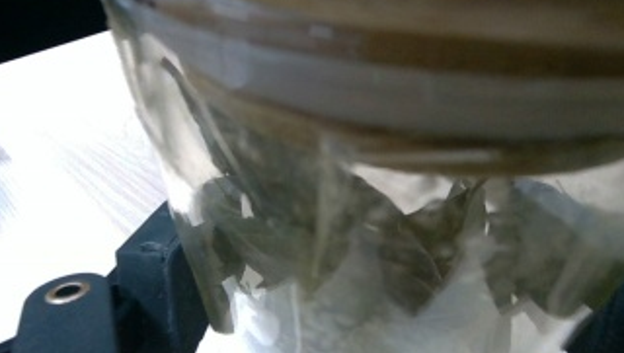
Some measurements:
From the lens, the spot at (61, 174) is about 309 millimeters away.
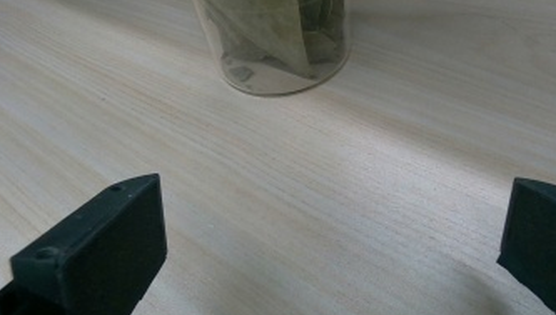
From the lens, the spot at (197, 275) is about 118 millimeters away.
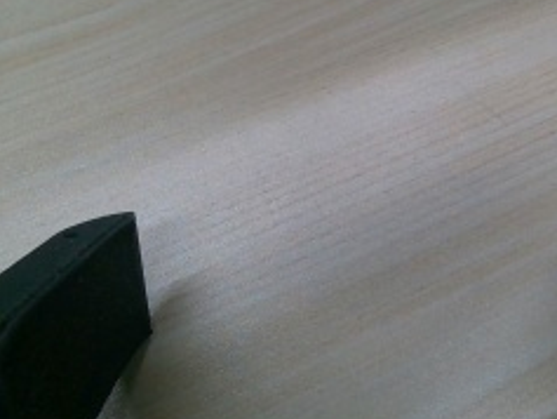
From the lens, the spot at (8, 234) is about 119 millimeters away.
